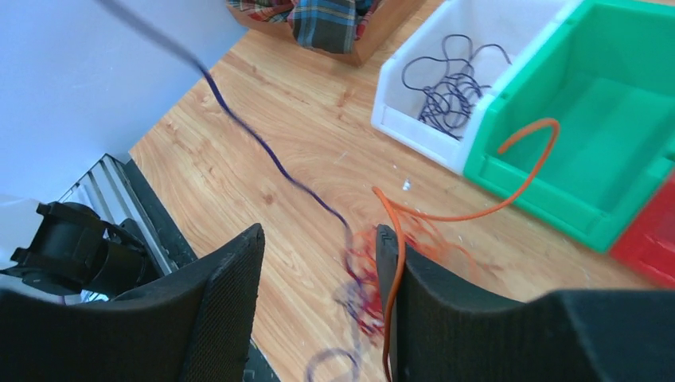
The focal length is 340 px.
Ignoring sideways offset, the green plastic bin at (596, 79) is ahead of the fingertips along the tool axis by 0.216m.
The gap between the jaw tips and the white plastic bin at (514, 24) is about 0.343m.
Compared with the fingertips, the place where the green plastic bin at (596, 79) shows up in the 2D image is higher.
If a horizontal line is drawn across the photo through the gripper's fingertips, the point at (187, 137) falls above it.
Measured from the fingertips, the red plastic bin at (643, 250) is 0.225m away.
